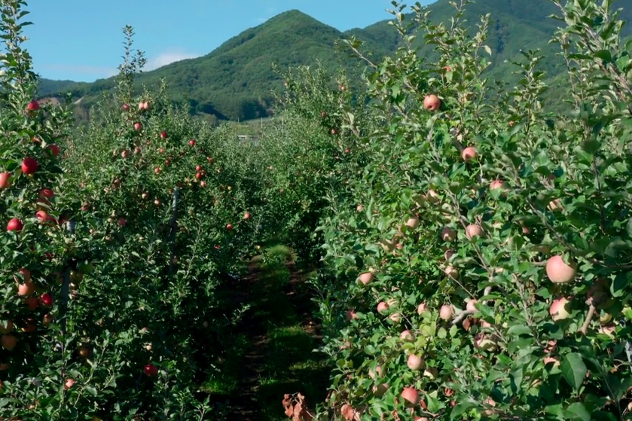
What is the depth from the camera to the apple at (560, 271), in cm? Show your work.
Edges: (545, 269), (575, 269)
Actual span across the view ≈ 9.0 cm
Span in the image = 575 - 545 = 30 px
Focal length ≈ 600 px
Distance = focal length × actual span / span in the image = 600 × 9.0 / 30 = 180.0 cm
